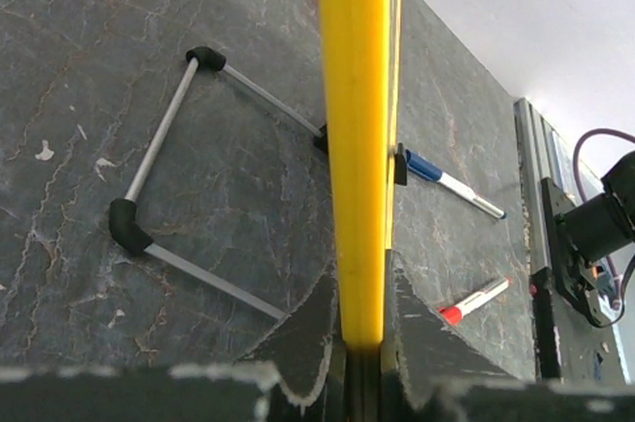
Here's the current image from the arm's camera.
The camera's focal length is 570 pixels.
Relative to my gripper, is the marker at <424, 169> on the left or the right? The marker at <424, 169>? right.
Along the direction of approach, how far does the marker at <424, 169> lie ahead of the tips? About 23.5 centimetres.
